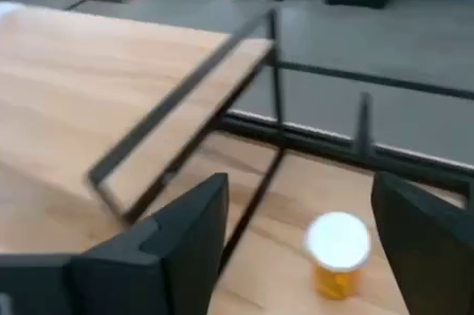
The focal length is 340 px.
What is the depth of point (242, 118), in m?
0.447
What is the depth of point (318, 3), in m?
2.655
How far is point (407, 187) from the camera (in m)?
0.091
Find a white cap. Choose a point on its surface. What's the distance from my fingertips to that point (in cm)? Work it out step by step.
Where the fingertips would meet: at (303, 187), depth: about 10.9 cm
White cap: at (336, 239), depth: about 25.0 cm
Ahead = object depth - fingertip depth = 25.0 - 10.9 = 14.1 cm
Right of the fingertips: about 3.9 cm
Down from the fingertips: about 6.2 cm
Distance = sqrt(ahead^2 + right^2 + down^2) = sqrt(14.1^2 + 3.9^2 + 6.2^2) = 15.9 cm
